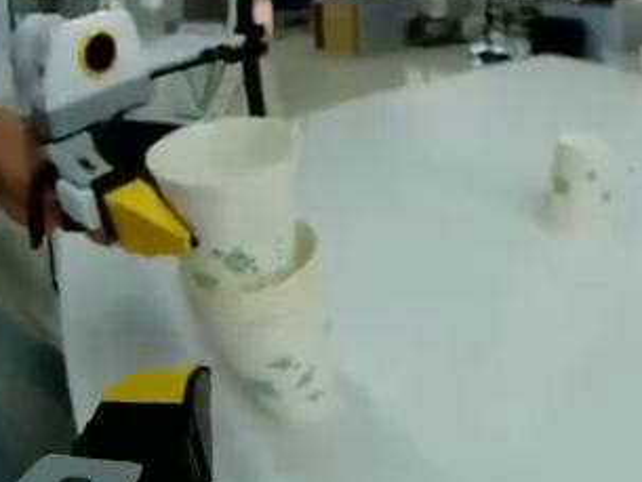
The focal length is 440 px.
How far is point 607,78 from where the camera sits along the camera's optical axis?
785 millimetres

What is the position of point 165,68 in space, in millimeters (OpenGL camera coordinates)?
(-235, 227, -576)

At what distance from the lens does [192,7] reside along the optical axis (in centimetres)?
75.7

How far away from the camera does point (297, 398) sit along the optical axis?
0.780ft

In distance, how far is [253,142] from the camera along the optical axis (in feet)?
0.693

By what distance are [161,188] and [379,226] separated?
0.890 feet

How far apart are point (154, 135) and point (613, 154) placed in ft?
1.711

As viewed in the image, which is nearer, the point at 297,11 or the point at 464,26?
the point at 464,26

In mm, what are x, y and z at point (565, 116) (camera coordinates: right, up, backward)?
(378, 194, -603)

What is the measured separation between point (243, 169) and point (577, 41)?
4.471 meters

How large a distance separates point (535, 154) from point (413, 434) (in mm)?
413

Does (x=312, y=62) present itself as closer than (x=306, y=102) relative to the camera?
No

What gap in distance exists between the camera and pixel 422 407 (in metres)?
0.244

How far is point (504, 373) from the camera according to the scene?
250 millimetres

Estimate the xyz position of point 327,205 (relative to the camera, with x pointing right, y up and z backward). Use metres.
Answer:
(0.007, 0.037, -0.470)

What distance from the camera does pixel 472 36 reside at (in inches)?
206.43

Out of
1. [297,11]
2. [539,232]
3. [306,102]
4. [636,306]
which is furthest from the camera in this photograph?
[297,11]

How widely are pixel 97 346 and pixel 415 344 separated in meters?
0.252

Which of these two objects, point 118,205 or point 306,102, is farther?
point 306,102

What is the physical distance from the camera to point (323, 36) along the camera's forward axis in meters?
5.457

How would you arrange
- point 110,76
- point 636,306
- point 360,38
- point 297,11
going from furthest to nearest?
point 297,11
point 360,38
point 636,306
point 110,76

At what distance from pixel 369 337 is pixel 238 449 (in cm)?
11.8

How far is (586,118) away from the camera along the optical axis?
585 millimetres
